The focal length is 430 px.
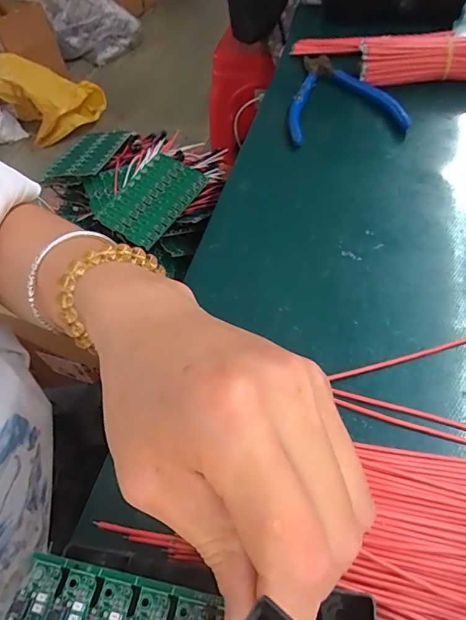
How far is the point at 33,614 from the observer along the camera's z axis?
0.15 m

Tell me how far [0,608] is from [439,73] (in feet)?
1.61

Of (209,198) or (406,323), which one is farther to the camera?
(209,198)

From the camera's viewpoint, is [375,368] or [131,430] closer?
[131,430]

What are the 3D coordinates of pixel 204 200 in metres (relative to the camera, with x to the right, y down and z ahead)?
(-0.040, -0.150, 0.590)

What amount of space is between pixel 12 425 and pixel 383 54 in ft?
1.31

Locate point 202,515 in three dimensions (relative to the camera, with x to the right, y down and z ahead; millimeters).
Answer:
(-9, 60, 125)

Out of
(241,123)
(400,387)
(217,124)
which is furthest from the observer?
(217,124)

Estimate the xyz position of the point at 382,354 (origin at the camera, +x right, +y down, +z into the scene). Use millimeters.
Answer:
(80, 24, 231)

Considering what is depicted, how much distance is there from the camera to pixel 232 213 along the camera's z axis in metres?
0.31

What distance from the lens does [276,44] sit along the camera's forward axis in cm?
106.3

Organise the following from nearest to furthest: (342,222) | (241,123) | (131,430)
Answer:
(131,430)
(342,222)
(241,123)

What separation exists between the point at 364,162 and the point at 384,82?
0.11 metres

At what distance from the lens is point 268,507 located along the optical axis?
0.322 ft

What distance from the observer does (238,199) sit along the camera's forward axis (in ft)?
1.03

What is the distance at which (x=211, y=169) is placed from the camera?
648 mm

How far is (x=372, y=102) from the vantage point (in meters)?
0.38

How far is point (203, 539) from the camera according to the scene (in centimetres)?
12.5

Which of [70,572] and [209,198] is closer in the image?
[70,572]

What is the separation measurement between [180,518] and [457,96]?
416mm

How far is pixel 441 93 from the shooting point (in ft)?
1.24

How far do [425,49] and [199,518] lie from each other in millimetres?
407

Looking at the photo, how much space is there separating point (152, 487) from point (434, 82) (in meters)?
0.41
